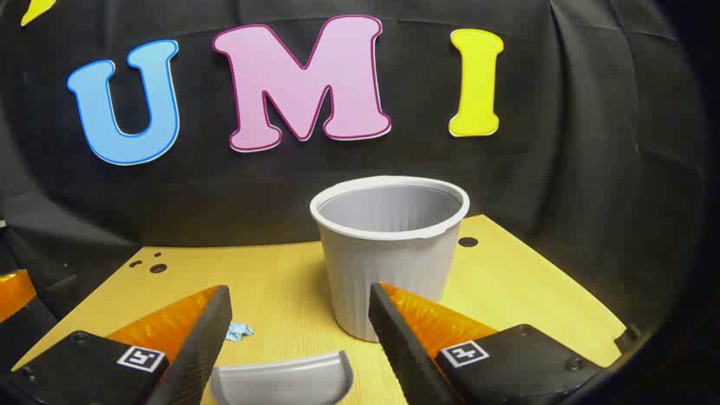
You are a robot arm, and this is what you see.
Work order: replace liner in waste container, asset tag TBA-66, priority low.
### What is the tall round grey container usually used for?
It is usually used for holding rubbish.

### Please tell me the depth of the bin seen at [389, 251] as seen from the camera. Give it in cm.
30.2

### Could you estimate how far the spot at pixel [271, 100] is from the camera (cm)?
54.6

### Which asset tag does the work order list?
TBA-66

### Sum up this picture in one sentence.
A gripper's two orange and black fingers reach over a yellowish tabletop holding a grey bin, with colourful letters on a black cloth behind it.

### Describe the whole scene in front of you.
A yellowish wooden surface holds an empty-looking grey bin, a shallow grey piece resembling a dustpan, and a small crumpled light blue scrap. Your black and orange gripper fingers come in from the bottom of the view. Behind the surface hangs a black cloth with a blue U, a pink M and a yellow I on it.

